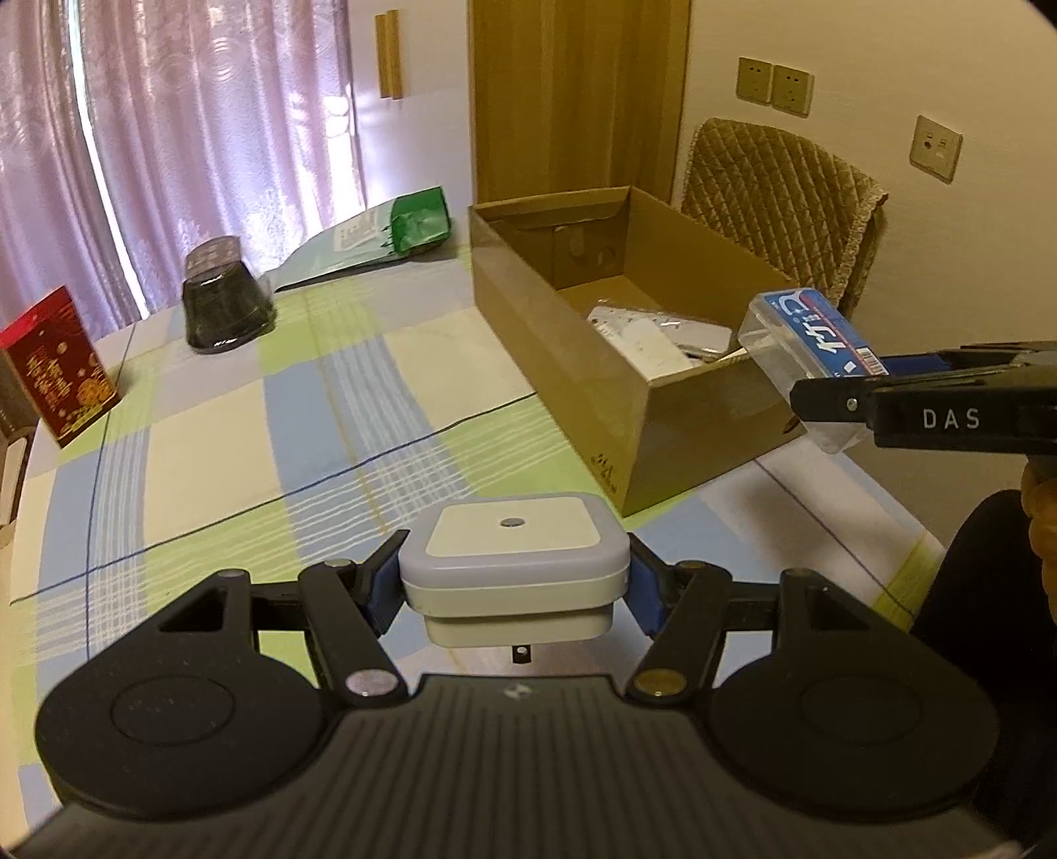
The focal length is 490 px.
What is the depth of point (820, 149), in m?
0.626
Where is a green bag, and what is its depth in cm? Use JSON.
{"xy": [390, 228], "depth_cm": 63.6}
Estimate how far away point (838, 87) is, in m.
0.563
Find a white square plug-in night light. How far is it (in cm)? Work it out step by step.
Location: (514, 562)
Edges: (401, 577), (629, 563)
Apparent span = √((629 − 401)² + (577 − 563)²) = 228 px
Physical span ≈ 5.6 cm
Depth = focal length × physical span / apparent span = 490 × 5.6 / 228 = 12.0 cm
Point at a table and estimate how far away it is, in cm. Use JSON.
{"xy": [265, 430], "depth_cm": 43.1}
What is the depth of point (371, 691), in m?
0.058
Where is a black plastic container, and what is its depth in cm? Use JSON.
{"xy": [228, 304], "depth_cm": 51.0}
